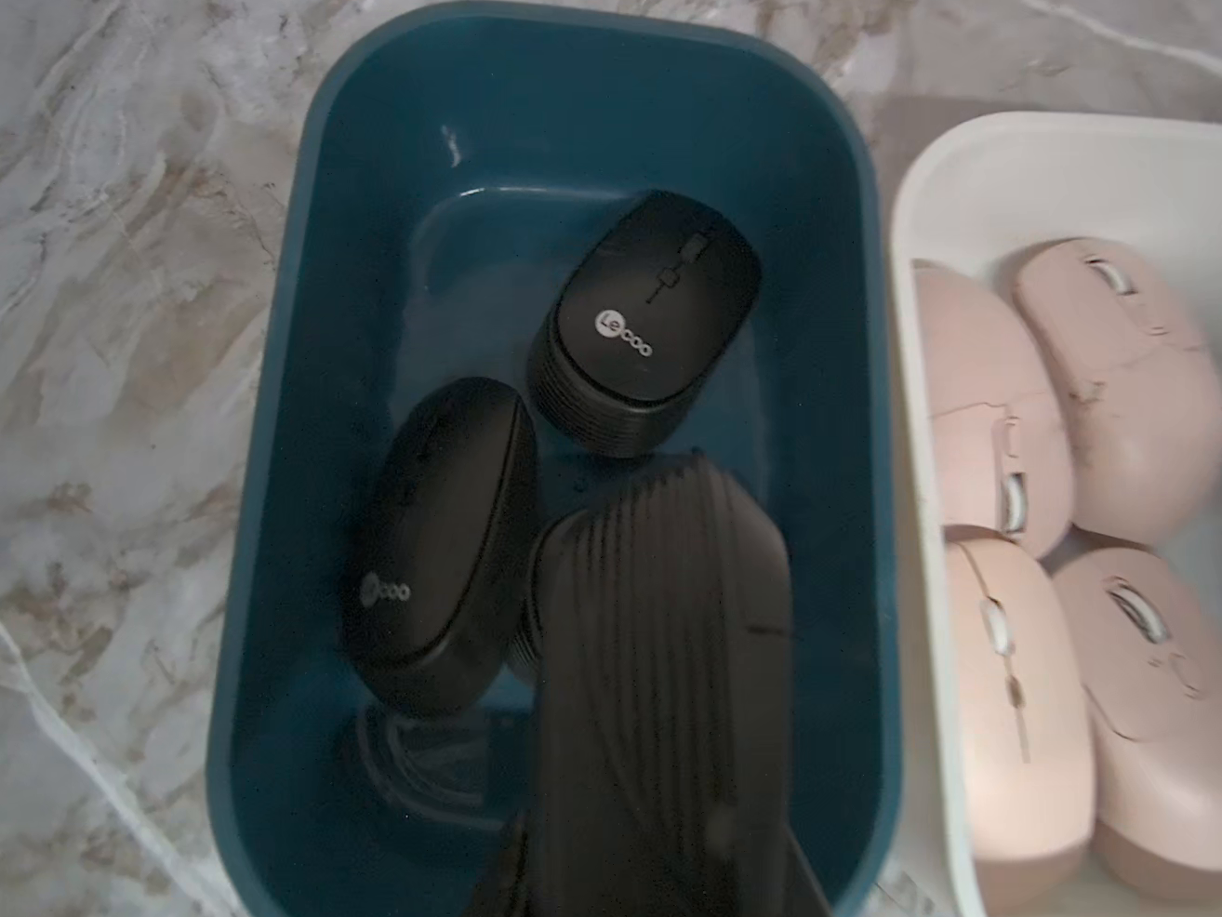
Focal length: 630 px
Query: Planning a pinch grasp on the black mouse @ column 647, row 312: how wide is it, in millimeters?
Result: 55 millimeters
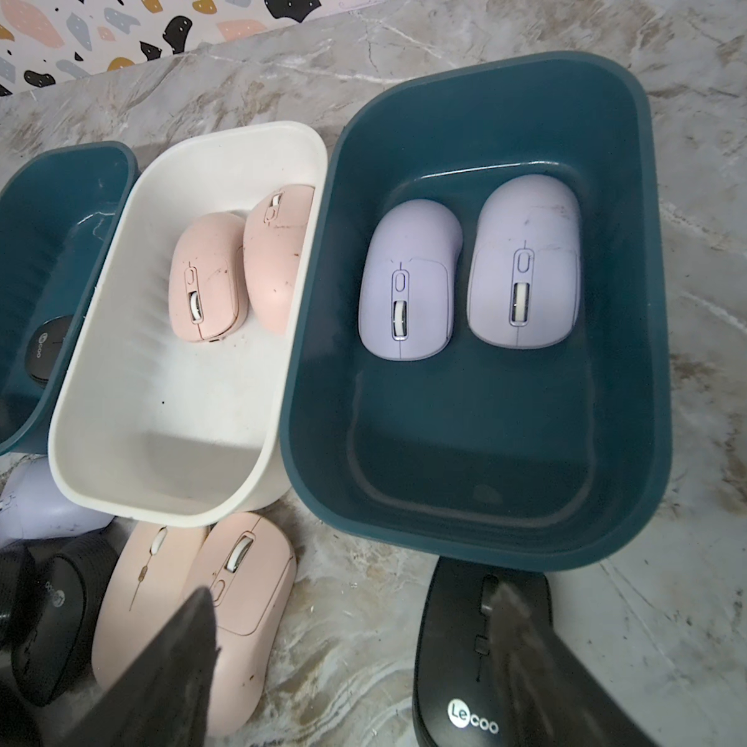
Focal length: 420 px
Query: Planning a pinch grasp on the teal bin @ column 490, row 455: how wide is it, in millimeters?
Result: 163 millimeters
